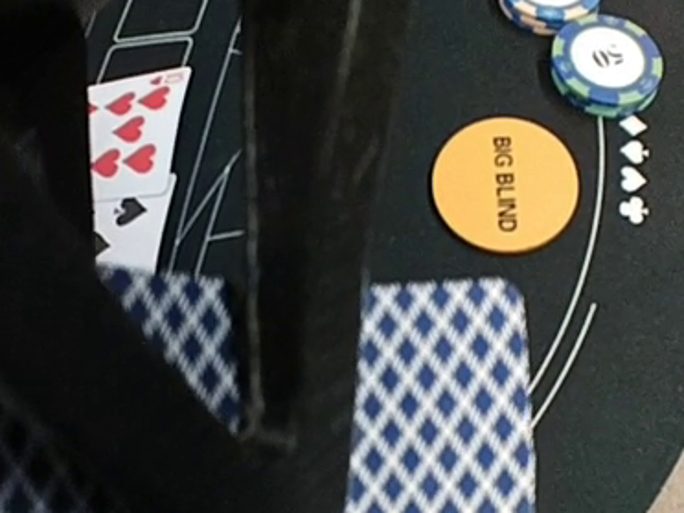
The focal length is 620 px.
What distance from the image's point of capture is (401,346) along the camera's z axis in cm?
6.3

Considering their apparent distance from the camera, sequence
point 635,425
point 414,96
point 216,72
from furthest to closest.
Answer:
1. point 216,72
2. point 414,96
3. point 635,425

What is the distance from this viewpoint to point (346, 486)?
58 millimetres

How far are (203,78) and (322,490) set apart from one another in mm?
223

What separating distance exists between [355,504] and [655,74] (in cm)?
19.4

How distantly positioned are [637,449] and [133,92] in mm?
240

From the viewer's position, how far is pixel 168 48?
26.1 centimetres

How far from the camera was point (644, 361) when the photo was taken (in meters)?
0.174

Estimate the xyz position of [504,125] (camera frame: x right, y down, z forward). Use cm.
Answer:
(5.6, -4.6, 20.8)

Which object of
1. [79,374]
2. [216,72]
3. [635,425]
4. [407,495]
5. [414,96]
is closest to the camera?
[79,374]

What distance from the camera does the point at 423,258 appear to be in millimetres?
201

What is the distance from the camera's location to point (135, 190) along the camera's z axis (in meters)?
0.237

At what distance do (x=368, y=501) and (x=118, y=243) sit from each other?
7.72 inches

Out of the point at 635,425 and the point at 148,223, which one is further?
the point at 148,223

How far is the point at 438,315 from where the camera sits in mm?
65

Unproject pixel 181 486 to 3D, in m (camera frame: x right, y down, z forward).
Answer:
(-0.013, 0.018, 0.046)

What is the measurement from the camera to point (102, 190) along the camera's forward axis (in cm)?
24.1

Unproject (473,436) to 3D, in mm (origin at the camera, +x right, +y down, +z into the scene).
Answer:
(14, 19, 62)

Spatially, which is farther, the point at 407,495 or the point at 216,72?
the point at 216,72

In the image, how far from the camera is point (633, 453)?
0.166 metres

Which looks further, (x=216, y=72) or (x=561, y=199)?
(x=216, y=72)

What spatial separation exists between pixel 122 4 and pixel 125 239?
13.3 centimetres

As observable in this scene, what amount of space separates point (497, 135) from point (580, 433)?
0.102 metres
